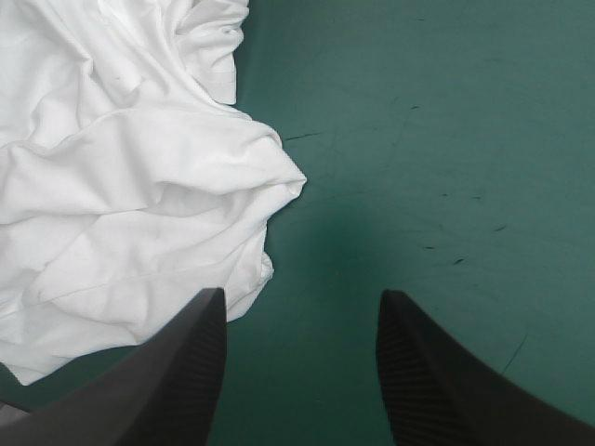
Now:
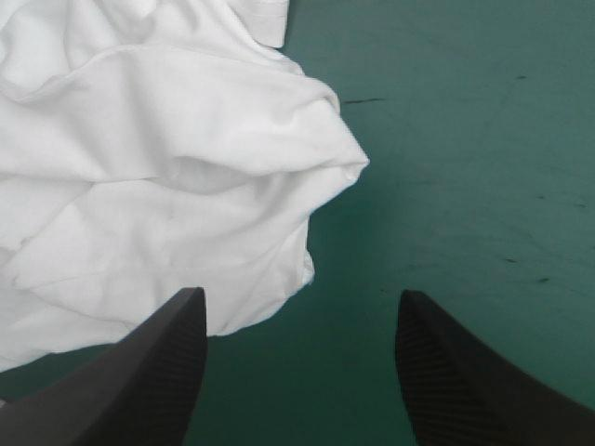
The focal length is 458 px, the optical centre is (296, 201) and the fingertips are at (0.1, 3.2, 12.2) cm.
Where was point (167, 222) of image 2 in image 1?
[156, 240]
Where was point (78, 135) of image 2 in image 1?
[86, 177]
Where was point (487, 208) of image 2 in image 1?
[404, 208]
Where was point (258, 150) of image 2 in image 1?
[219, 174]
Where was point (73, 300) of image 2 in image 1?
[84, 307]
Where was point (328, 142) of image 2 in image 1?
[273, 166]
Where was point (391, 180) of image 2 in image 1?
[328, 193]
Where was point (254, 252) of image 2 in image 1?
[222, 254]
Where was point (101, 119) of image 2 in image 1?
[103, 164]
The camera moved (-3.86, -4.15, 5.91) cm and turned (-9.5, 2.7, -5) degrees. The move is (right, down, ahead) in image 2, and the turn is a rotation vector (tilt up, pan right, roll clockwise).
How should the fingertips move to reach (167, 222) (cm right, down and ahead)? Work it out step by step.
In image 1: (156, 240)
Lens distortion: small
Without the rotation = (156, 240) rotated by (9.5, -2.7, 5) degrees = (132, 150)
Disparity in y = 150 - 222 = -72 px
Pixels from centre = 150 - 201 = -51 px
Depth = (focal length * move down - pixels from centre * move ahead) / disparity = (458 * (-4.15) - (-51) * 5.91) / (-72) = (-1900.7 - (-301.41)) / (-72) = -1599.29 / (-72) = 22.2 cm
Right of the camera = (x - centre x) * depth / focal length = (167 - 296) * 22.2 / 458 = -6.3 cm
Down from the camera = (y - centre y) * depth / focal length = (222 - 201) * 22.2 / 458 = 1.0 cm
Offset = (right, down, depth) - fingertips = (-6.3, 1.0, 22.2) - (0.1, 3.2, 12.2) = (-6.4, -2.2, 10.0) cm
Between the fingers? no
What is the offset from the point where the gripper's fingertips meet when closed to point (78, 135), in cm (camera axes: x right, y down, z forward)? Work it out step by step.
In image 1: (86, 177)
Lens distortion: small
Without the rotation = (86, 177) rotated by (9.5, -2.7, 5) degrees = (60, 78)
Disparity in y = 78 - 135 = -57 px
Pixels from centre = 78 - 201 = -123 px
Depth = (focal length * move down - pixels from centre * move ahead) / disparity = (458 * (-4.15) - (-123) * 5.91) / (-57) = (-1900.7 - (-726.93)) / (-57) = -1173.77 / (-57) = 20.6 cm
Right of the camera: about -9.6 cm
Down from the camera: about -2.9 cm
Offset = (right, down, depth) - fingertips = (-9.6, -2.9, 20.6) - (0.1, 3.2, 12.2) = (-9.7, -6.1, 8.4) cm
Between the fingers? no
